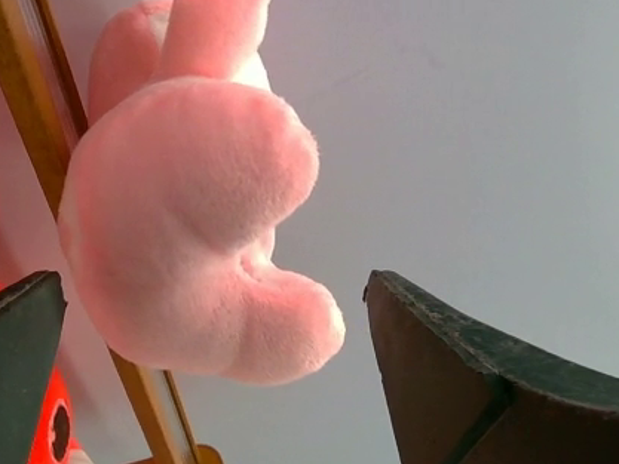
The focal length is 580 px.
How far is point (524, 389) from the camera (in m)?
0.07
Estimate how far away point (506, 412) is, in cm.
7.6
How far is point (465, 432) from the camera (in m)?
0.09
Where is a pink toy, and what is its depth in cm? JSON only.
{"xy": [195, 159], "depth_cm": 13.9}
